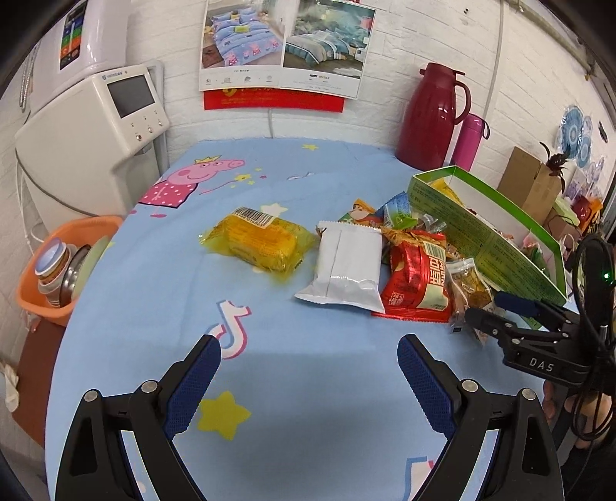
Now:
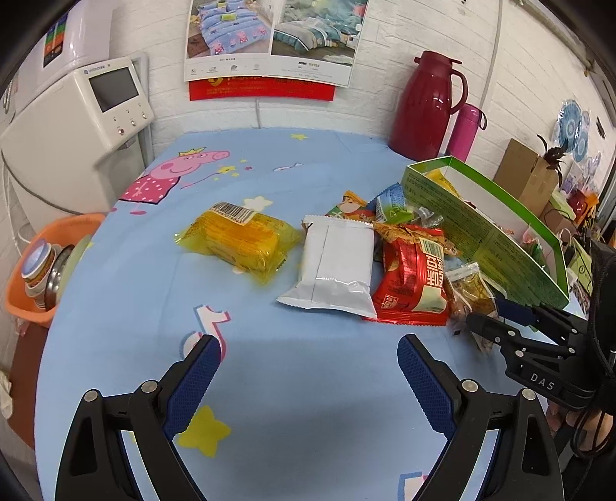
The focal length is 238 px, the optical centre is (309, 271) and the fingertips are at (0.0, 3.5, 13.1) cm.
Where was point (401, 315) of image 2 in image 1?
[407, 311]
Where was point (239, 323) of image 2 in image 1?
[259, 317]
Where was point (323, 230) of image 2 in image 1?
[336, 234]
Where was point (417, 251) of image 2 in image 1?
[421, 253]
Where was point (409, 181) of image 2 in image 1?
[415, 190]
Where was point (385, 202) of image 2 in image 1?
[392, 209]
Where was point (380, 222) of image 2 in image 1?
[387, 227]
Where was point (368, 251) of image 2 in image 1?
[377, 253]
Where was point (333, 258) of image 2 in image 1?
[346, 259]
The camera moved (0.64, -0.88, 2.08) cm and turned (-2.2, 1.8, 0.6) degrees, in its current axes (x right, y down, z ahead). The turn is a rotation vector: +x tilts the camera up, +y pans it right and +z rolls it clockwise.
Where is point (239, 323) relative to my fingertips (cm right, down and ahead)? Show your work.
In image 1: (259, 317)
Lens distortion: small
Without the rotation = (259, 317) rotated by (2.2, -1.8, -0.6) degrees = (252, 308)
Shift in y = 308 - 323 = -15 px
Pixels from centre = 308 - 271 = 37 px
Depth = (focal length · move down - pixels from centre · move ahead) / shift = (238 · (-0.88) - 37 · 2.08) / (-15) = (-209.44 - 76.96) / (-15) = -286.4 / (-15) = 19.1 cm
Right of the camera ≈ -5.8 cm
Down from the camera ≈ 4.5 cm
From the fingertips = (right, down, depth) - fingertips = (-5.8, 4.5, 19.1) - (0.0, 3.5, 13.1) = (-5.8, 1.0, 6.0) cm
Would the fingertips close on that exact spot? no
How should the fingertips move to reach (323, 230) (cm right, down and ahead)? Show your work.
In image 1: (336, 234)
Lens distortion: small
Without the rotation = (336, 234) rotated by (2.2, -1.8, -0.6) degrees = (328, 224)
Shift in y = 224 - 230 = -6 px, too small to triangulate
Depth ≈ 21.1 cm
Right of the camera = (x - centre x) · depth / focal length = (323 - 309) · 21.1 / 238 = 1.2 cm
Down from the camera = (y - centre y) · depth / focal length = (230 - 271) · 21.1 / 238 = -3.6 cm
From the fingertips = (right, down, depth) - fingertips = (1.2, -3.6, 21.1) - (0.0, 3.5, 13.1) = (1.2, -7.1, 8.0) cm
Would the fingertips close on that exact spot? no
